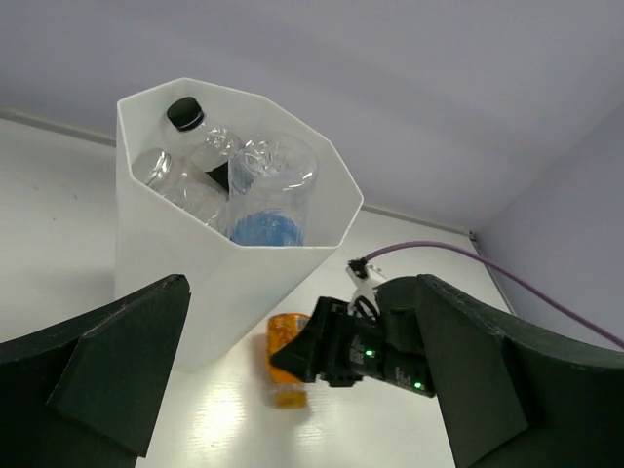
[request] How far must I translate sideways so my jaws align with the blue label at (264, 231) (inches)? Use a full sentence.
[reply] Lining my fingers up with the blue label at (264, 231) takes a sideways move of 1.5 in to the left.
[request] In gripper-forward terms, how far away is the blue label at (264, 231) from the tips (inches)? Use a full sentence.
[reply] The gripper's remaining advance to be level with the blue label at (264, 231) is 5.2 in.
